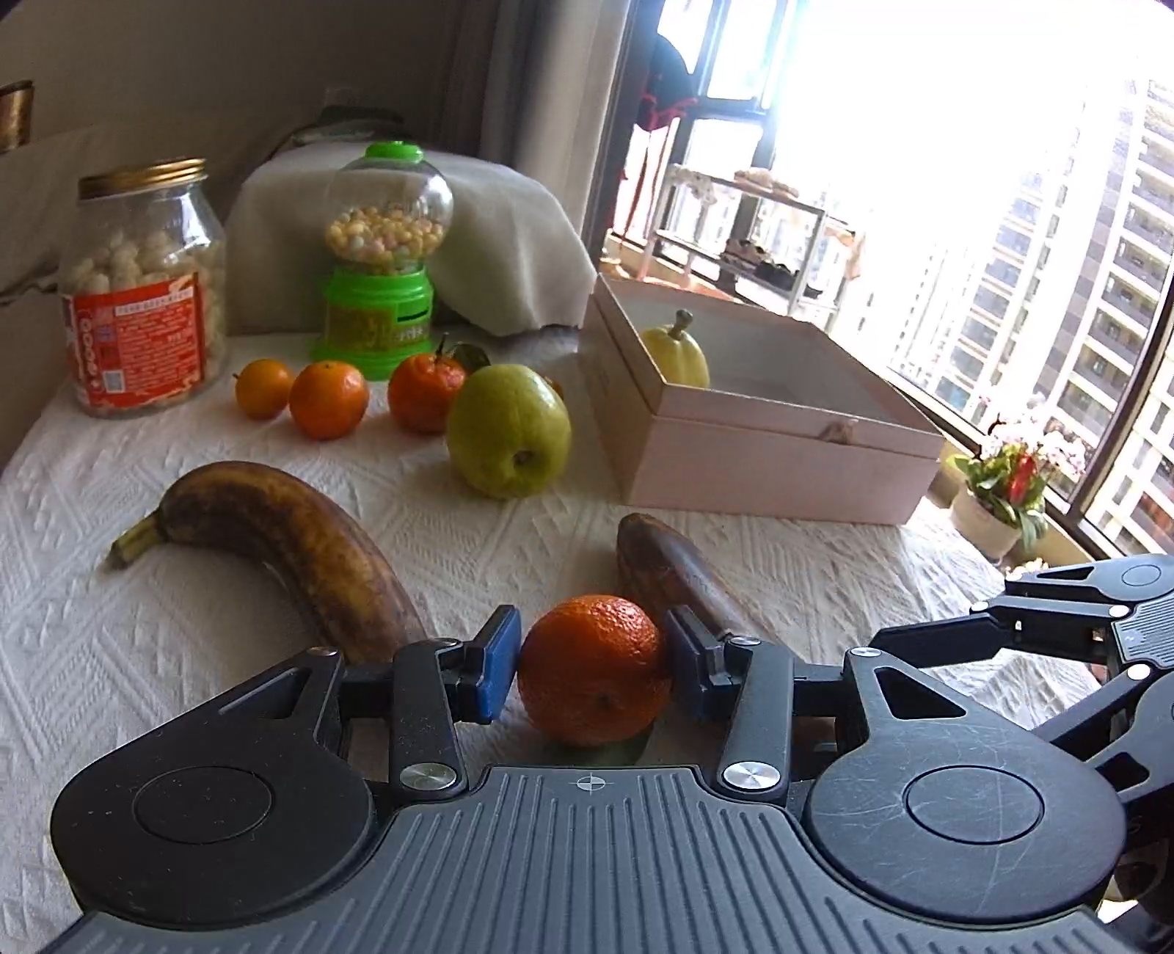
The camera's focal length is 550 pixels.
[INFO] the green pear @ (510,430) span across: 55mm.
[INFO] farther from lens, the flower pot @ (1003,488) or the green pear @ (510,430): The flower pot.
[INFO] camera-to-green candy dispenser @ (382,268) distance: 299mm.
